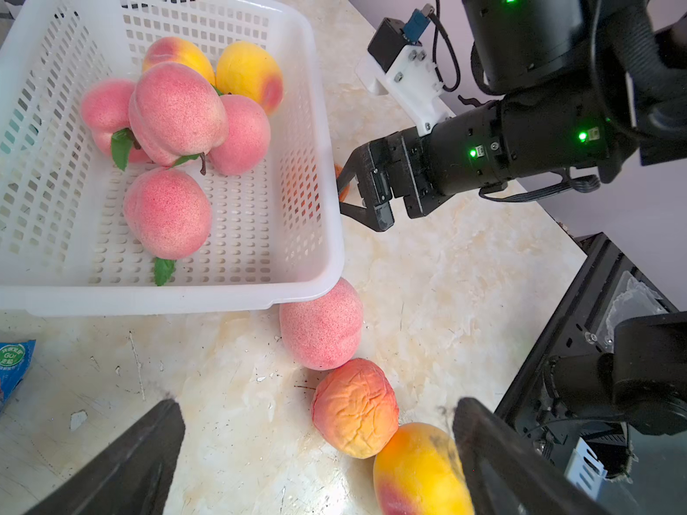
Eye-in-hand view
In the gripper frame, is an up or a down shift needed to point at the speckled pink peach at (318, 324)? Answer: Down.
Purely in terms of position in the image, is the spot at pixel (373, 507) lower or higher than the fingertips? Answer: Lower.
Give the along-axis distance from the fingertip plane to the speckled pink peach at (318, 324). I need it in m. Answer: 0.127 meters.
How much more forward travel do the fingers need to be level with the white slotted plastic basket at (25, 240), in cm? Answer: 13.9 centimeters.
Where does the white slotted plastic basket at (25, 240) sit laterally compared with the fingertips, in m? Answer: Left 0.219 meters.
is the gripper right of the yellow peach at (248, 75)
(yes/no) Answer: Yes.
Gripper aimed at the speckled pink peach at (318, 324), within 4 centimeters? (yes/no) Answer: No.
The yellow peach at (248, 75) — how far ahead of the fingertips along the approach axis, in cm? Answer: 31.7 centimeters.
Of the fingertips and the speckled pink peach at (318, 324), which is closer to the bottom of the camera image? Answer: The fingertips.
